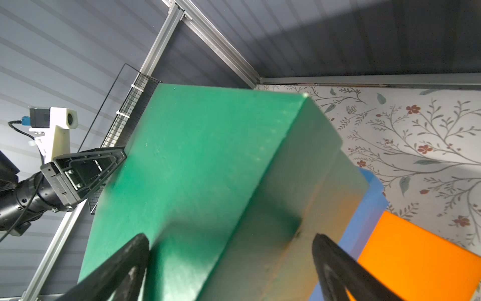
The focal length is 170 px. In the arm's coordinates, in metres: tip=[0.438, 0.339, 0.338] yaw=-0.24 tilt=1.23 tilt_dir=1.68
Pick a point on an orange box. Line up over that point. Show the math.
Orange box: at (426, 269)
Spot straight below the gripper: (234, 244)
Offset right in the image ~ 0.072 m
Offset up in the image ~ -0.006 m
Image right, in the arm's axes = (cos(yaw), sin(yaw)) = (cos(-0.24), sin(-0.24)) = (0.971, -0.238)
Image up, in the arm's axes = (-sin(yaw), cos(yaw)) = (0.238, 0.971)
Move = offset right * image right + offset up * image up = 0.072 * (0.971, -0.238) + (-0.006) * (0.238, 0.971) = (0.068, -0.023) m
Goal = tip + move = (0.438, 0.339) + (0.068, -0.023) = (0.506, 0.316) m
Length of the move = sqrt(0.068**2 + (-0.023)**2) = 0.072 m
Lined up already (within 0.02 m)? 0.072 >= 0.02, so no
